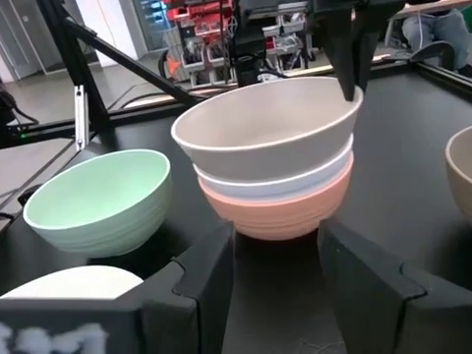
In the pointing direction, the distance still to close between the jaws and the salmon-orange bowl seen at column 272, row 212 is 12.6 centimeters.
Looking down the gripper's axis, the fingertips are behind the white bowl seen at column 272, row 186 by 12.4 centimeters.
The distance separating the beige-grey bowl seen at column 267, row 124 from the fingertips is 25.8 centimeters.
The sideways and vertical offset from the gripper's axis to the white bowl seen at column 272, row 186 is 1.2 centimeters right and 3.4 centimeters down.
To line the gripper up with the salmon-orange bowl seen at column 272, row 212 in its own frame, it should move 1.3 centimeters right and 5.7 centimeters down.
